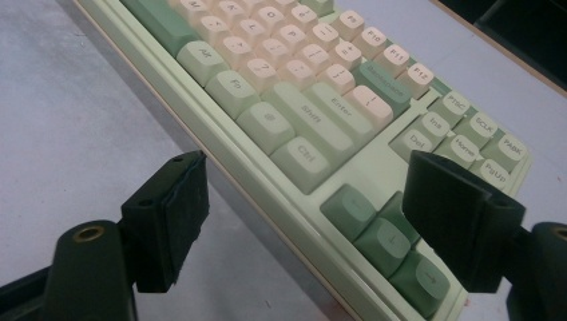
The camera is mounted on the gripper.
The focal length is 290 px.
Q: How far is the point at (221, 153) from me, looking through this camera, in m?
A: 0.131 meters
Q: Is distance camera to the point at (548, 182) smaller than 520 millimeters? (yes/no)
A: Yes
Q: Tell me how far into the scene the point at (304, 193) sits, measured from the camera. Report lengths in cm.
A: 12.2 centimeters
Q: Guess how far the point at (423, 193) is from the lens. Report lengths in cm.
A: 8.9 centimeters
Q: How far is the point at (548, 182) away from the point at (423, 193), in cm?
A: 21.4 centimeters
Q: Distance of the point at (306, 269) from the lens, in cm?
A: 12.7 centimeters
